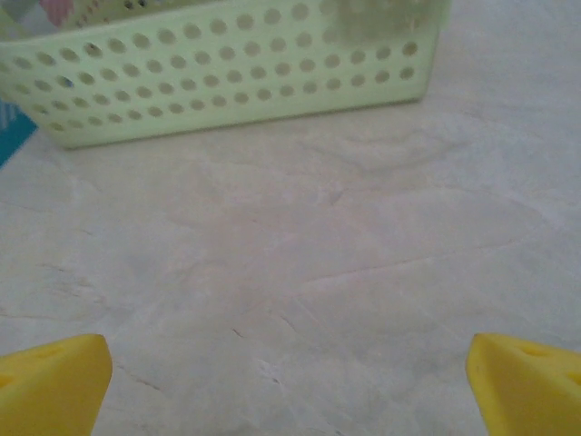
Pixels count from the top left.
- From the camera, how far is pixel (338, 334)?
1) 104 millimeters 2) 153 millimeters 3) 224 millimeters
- 2) 153 millimeters
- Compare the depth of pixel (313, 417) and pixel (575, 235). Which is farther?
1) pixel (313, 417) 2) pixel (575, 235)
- 2) pixel (575, 235)
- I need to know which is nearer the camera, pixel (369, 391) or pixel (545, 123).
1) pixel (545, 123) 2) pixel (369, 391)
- 2) pixel (369, 391)
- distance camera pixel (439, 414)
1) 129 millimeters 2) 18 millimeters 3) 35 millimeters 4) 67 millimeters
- 1) 129 millimeters
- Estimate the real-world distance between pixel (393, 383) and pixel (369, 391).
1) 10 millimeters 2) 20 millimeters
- 1) 10 millimeters
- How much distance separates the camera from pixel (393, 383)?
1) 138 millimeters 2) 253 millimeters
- 1) 138 millimeters
